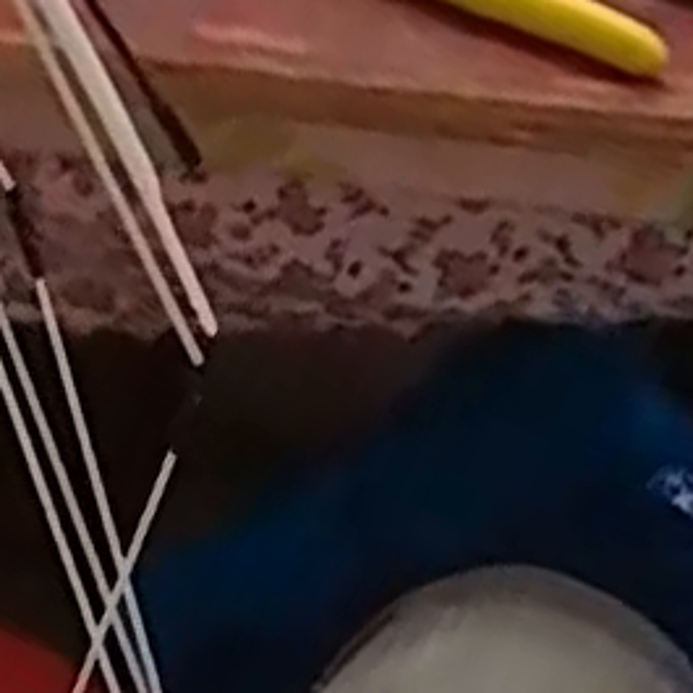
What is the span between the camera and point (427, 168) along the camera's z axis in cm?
50.1

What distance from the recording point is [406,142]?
1.602ft

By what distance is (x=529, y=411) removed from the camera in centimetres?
120.5

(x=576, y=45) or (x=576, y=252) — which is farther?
(x=576, y=252)

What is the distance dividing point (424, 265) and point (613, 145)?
0.661 ft

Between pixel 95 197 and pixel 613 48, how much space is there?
0.249 meters

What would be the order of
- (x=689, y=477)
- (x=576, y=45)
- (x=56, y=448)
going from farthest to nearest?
(x=689, y=477), (x=56, y=448), (x=576, y=45)

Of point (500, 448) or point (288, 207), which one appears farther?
point (500, 448)

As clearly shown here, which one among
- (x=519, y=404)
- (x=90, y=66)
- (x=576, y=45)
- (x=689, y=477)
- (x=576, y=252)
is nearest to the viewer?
(x=90, y=66)

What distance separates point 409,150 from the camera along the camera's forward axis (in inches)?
19.39

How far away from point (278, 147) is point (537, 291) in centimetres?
19.1

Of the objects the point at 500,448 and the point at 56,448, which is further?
the point at 500,448

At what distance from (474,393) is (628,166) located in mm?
768

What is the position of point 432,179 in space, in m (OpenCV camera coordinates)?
(0.026, -0.050, 0.508)

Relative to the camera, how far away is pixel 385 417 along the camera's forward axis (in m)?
1.285

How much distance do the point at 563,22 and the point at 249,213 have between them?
0.203m

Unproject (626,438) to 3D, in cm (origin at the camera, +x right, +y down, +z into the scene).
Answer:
(19.0, 6.3, 114.9)

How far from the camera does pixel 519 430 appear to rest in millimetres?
1222

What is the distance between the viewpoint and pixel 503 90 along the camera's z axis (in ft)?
1.509

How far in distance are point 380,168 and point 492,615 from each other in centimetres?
13.9

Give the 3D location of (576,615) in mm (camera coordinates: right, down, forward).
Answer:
(68, 80, 495)

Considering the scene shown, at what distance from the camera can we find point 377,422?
4.235 ft

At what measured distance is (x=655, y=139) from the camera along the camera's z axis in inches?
17.74
